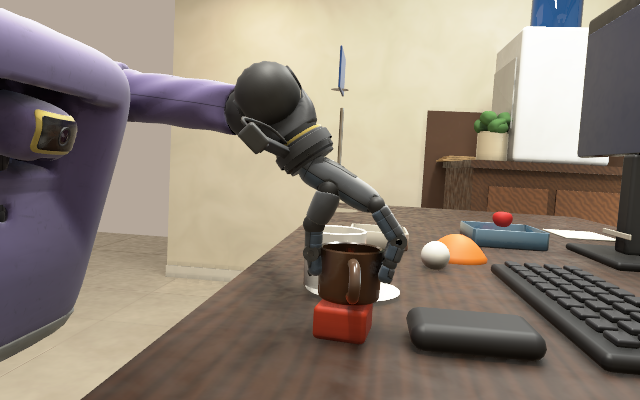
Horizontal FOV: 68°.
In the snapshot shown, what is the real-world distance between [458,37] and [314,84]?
1.06 meters

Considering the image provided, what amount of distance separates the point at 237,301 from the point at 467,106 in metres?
3.07

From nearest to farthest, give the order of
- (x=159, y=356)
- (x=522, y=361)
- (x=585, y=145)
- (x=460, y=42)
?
(x=159, y=356) < (x=522, y=361) < (x=585, y=145) < (x=460, y=42)

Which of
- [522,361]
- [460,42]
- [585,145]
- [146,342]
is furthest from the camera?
[460,42]

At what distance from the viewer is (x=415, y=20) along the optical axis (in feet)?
10.93

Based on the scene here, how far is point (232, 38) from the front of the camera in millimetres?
3485

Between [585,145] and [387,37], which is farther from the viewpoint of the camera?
[387,37]

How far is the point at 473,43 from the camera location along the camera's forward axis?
329.9 cm

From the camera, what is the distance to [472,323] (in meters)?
0.47

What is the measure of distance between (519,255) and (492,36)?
2663 millimetres

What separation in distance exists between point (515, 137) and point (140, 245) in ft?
12.55

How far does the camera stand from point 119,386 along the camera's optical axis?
0.36 meters

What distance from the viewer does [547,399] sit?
0.38 meters

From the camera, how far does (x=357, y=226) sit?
1.16 metres

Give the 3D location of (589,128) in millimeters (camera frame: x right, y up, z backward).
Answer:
(712, 189, -1246)

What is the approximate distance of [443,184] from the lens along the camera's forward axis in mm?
3373

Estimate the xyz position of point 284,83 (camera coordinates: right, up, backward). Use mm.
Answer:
(-36, 119, -482)

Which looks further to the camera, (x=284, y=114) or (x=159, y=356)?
(x=284, y=114)

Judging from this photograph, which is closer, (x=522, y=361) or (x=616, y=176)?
(x=522, y=361)

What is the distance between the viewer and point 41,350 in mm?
2175

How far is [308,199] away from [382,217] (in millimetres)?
3036

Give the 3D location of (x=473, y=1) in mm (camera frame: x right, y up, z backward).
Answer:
(1067, 1380, -3281)

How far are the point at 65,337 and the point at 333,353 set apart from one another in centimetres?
234.7
